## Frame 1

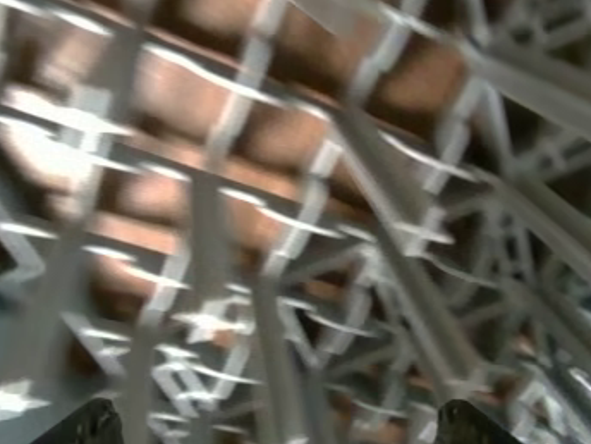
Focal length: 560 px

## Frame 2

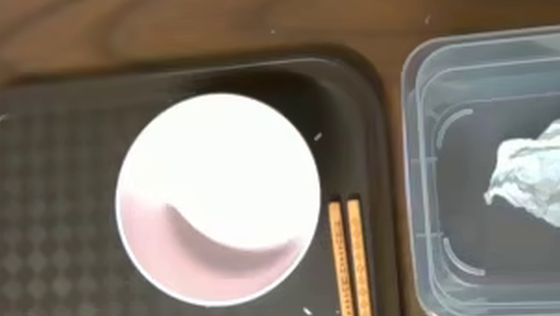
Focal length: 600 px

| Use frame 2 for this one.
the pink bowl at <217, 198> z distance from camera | 38.5 cm. |
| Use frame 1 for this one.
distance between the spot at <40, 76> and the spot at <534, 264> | 21.0 cm. |
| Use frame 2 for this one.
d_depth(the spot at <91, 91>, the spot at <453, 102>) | 6.3 cm. |
